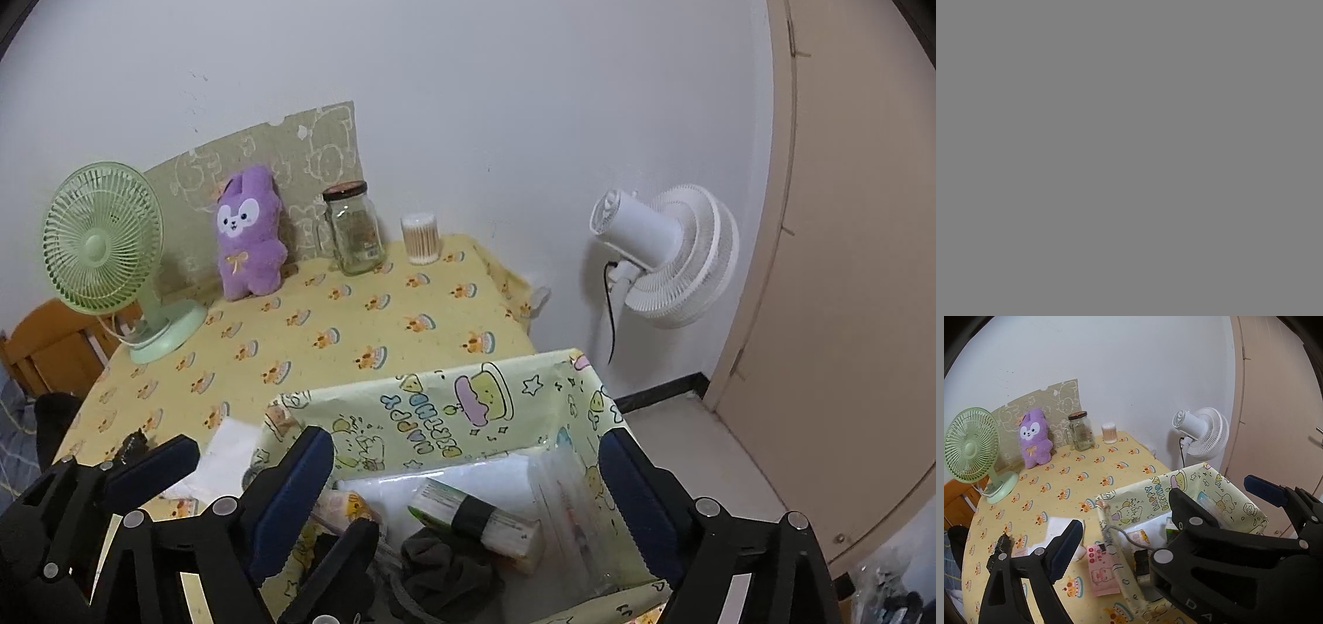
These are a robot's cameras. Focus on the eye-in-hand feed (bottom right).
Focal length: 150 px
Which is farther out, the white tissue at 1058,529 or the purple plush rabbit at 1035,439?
purple plush rabbit
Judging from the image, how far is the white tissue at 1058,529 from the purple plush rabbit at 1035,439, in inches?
15.0
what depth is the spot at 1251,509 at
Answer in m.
0.155
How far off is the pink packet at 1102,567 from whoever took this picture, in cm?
19.2
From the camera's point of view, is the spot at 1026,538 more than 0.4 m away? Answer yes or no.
no
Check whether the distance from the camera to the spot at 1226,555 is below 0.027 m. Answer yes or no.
no
